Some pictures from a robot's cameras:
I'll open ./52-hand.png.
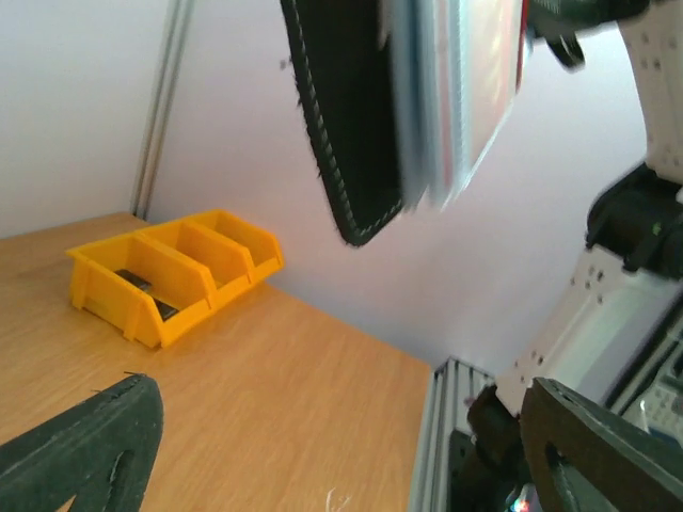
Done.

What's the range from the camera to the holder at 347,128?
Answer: The holder at 347,128 lies at roughly 3.4 in from the camera.
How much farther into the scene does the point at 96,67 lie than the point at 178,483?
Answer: The extra depth of the point at 96,67 over the point at 178,483 is 10.5 in.
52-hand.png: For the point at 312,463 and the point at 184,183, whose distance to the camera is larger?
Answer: Between the point at 312,463 and the point at 184,183, the one lying at greater depth is the point at 184,183.
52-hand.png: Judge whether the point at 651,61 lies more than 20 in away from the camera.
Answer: nope
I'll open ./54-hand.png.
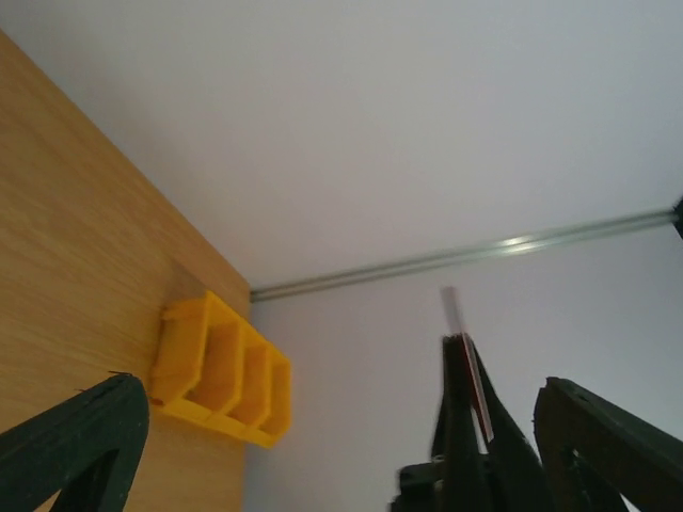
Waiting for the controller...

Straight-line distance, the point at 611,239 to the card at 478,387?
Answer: The point at 611,239 and the card at 478,387 are 34.0 in apart.
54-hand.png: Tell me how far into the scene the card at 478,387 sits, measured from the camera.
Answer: The distance from the camera to the card at 478,387 comes out to 7.0 in.
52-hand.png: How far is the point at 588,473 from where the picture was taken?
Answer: The image puts the point at 588,473 at a depth of 3.1 in.
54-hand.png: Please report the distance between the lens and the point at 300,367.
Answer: The camera sees the point at 300,367 at a depth of 36.2 in.
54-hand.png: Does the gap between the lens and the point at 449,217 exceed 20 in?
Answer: yep
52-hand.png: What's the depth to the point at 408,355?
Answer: The estimated depth of the point at 408,355 from the camera is 30.5 in.
